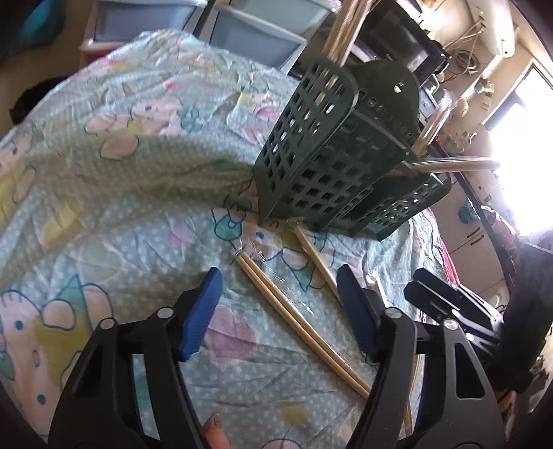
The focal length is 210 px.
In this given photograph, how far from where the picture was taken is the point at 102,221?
97 mm

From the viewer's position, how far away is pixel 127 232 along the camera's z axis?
4.07 inches

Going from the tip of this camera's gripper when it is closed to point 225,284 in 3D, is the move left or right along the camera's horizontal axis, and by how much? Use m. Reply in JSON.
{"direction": "left", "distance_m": 0.030}

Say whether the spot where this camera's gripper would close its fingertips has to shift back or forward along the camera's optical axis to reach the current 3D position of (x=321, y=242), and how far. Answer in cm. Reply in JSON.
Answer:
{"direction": "forward", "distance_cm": 5.3}

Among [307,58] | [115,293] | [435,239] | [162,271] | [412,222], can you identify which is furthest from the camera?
[307,58]

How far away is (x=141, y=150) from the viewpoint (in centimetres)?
13.8

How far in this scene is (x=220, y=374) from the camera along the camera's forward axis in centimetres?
9.0

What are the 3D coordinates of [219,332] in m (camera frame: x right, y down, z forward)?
(-0.031, 0.062, 0.104)

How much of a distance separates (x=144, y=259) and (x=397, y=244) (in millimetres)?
287

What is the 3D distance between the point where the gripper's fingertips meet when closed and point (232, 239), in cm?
3.8

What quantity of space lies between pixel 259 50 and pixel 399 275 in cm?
68.2

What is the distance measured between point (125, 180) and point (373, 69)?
20.9 cm

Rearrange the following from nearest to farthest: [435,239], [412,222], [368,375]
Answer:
[368,375]
[412,222]
[435,239]

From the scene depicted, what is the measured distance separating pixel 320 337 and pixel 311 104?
0.511 ft

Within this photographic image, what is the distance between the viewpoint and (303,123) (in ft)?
0.423

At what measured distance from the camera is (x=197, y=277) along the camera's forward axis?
115mm

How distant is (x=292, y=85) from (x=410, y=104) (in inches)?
13.96

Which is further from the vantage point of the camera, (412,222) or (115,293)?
(412,222)

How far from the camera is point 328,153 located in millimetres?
119

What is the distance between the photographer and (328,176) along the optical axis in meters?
0.137

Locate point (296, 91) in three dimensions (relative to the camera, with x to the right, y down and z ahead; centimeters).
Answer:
(1.6, -9.9, 14.2)

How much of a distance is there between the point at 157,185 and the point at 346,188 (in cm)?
13.7

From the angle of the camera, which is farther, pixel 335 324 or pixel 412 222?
pixel 412 222

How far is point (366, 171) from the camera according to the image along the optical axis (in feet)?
0.446

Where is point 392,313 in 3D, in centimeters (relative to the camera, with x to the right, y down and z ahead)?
(4.6, 3.6, 6.9)

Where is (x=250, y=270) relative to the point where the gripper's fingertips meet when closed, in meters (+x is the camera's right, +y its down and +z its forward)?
(-0.016, -0.002, 0.003)
